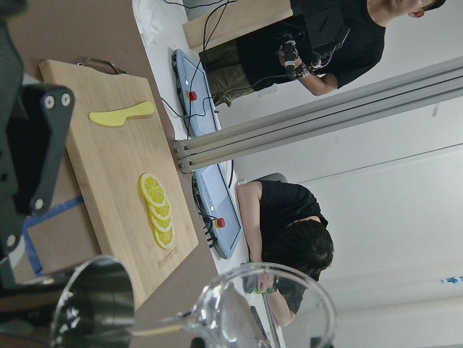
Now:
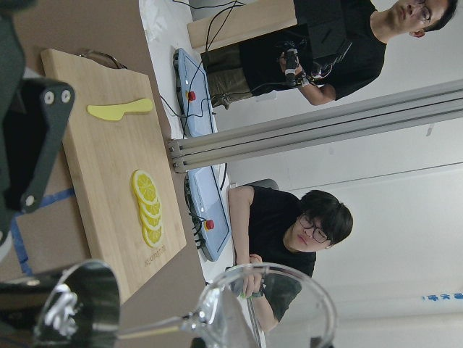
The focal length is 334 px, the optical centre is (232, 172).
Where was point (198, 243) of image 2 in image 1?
[210, 241]
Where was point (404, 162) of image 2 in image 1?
[412, 146]
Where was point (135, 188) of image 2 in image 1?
[143, 192]
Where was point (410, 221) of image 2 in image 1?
[423, 205]
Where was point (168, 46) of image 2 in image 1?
[166, 47]
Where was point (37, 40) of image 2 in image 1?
[34, 52]
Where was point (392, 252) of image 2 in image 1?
[407, 237]
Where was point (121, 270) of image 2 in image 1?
[135, 273]
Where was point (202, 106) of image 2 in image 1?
[204, 105]
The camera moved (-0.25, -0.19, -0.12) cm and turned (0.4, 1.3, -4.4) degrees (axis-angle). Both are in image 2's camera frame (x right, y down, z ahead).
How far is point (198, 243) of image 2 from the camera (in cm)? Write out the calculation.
Same point in image 1: (210, 241)
Lens distortion: small
With the camera's turn undone = (210, 241) rotated by (-0.4, -1.3, 4.4) degrees = (197, 241)
Parallax in y = 241 - 243 = -2 px, too small to triangulate
Depth ~ 99.3 cm
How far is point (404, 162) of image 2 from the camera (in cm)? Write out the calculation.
Same point in image 1: (412, 146)
Lens distortion: small
With the camera's turn undone = (412, 146) rotated by (-0.4, -1.3, 4.4) degrees = (404, 162)
Parallax in x = 404 - 404 = 0 px, too small to triangulate
Depth ~ 235.8 cm
